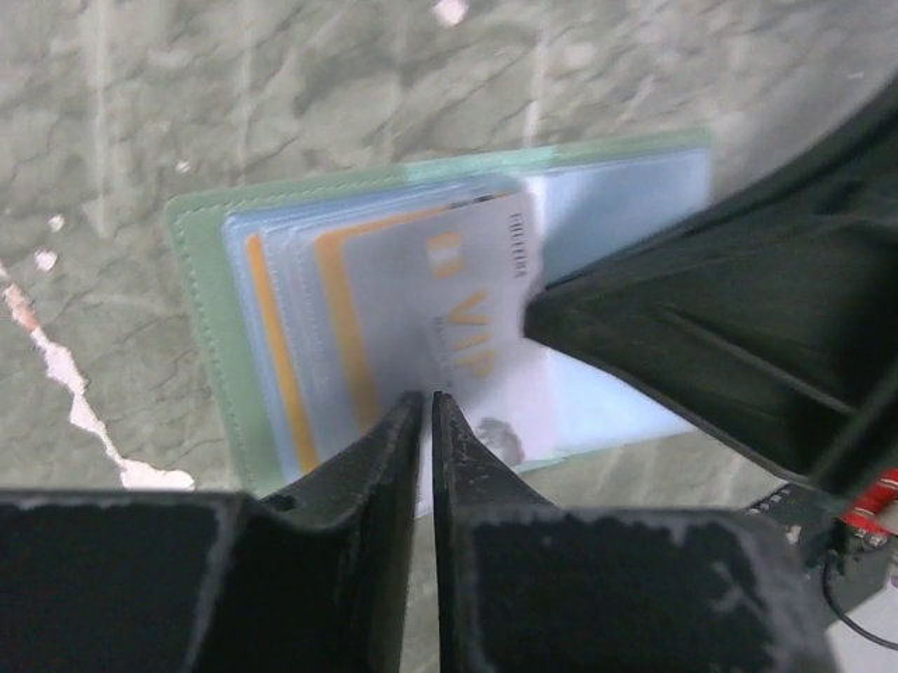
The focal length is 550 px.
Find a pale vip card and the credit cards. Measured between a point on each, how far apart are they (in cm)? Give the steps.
Pale vip card: pixel (469, 310), depth ≈ 15.8 cm
Credit cards: pixel (302, 323), depth ≈ 14.5 cm
Gap in the image plane ≈ 4.5 cm
Depth gap = 15.8 - 14.5 = 1.3 cm
Distance = √(gap in the image plane² + depth gap²) = √(4.5² + 1.3²) = 4.7 cm
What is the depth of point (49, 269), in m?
0.120
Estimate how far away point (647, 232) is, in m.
0.177
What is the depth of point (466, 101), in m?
0.145
